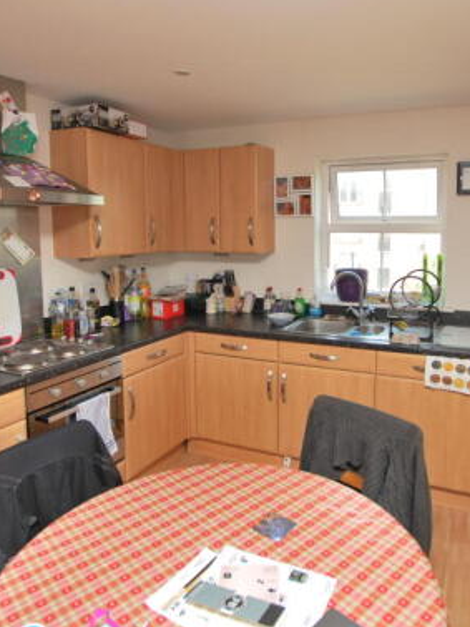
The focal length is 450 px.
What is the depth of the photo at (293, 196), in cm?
325.9
